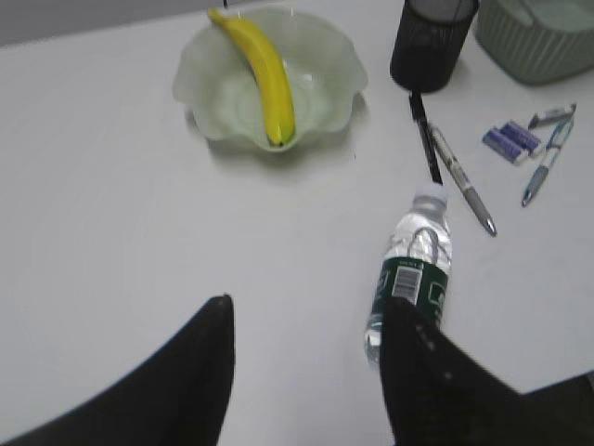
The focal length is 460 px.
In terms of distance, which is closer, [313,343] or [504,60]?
[313,343]

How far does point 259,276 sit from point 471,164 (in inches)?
10.60

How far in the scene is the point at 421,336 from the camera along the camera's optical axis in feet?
0.308

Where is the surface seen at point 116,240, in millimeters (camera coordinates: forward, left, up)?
(466, 183, -35)

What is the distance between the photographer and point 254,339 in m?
0.414

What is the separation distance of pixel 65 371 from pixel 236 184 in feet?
0.777

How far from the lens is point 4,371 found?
1.308ft

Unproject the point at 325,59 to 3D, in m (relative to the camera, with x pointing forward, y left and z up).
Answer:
(0.563, -0.035, 0.181)

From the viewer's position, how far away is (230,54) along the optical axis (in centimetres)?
56.0

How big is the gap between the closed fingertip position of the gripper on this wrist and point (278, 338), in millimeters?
306

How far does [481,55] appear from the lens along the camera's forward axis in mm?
606

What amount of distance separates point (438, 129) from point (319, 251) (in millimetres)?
206

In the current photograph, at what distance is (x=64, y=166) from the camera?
0.513 metres

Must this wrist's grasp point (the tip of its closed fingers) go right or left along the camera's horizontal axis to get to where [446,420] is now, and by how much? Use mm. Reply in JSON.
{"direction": "right", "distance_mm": 21}

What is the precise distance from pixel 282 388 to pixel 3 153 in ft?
1.337

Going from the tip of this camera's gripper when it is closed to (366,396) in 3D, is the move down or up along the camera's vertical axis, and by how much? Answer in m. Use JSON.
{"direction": "down", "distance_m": 0.125}

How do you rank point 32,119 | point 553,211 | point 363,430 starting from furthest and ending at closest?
point 32,119 → point 553,211 → point 363,430

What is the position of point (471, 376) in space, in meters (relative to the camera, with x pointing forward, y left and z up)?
(0.080, -0.030, -0.030)

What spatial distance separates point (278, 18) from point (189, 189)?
0.792 ft

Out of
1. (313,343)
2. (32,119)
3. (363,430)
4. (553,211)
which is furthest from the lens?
(32,119)

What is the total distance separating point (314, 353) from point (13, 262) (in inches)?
12.08

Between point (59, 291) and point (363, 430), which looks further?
point (59, 291)

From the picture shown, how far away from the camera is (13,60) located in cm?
60.0

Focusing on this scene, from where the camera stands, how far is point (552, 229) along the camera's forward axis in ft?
1.556

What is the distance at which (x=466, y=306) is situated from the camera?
1.415 ft

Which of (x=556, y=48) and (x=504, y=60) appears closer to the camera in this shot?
(x=556, y=48)

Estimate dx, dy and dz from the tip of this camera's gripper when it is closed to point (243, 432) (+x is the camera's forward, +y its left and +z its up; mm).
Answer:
(254, 46, -148)
